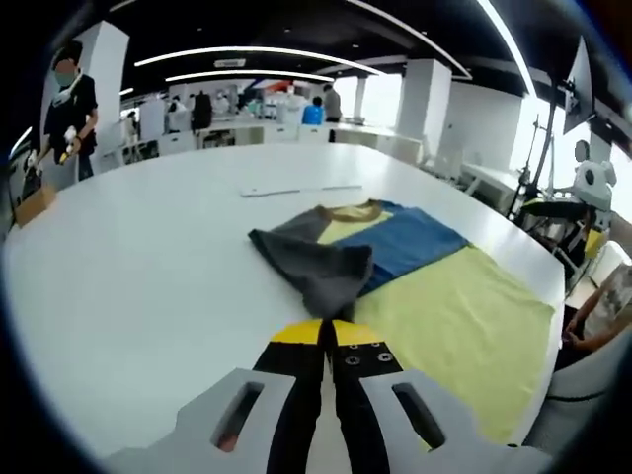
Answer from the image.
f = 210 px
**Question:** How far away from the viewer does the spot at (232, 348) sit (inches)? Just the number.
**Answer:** 5.9

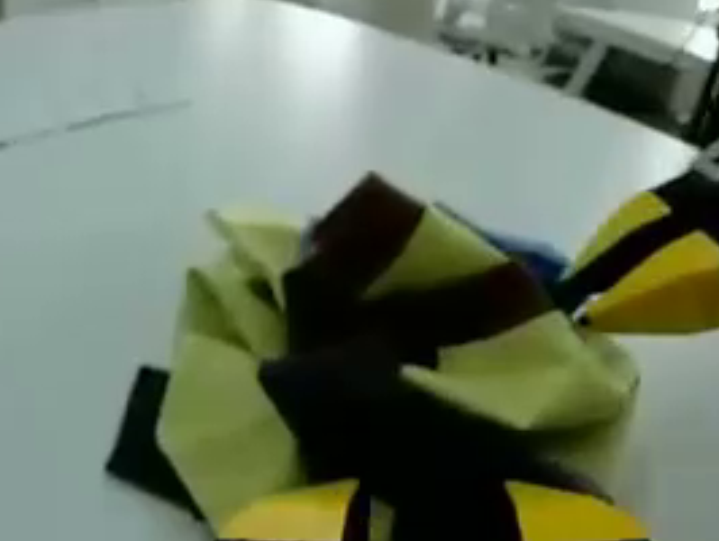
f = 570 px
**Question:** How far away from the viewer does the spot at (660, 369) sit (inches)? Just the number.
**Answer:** 9.7

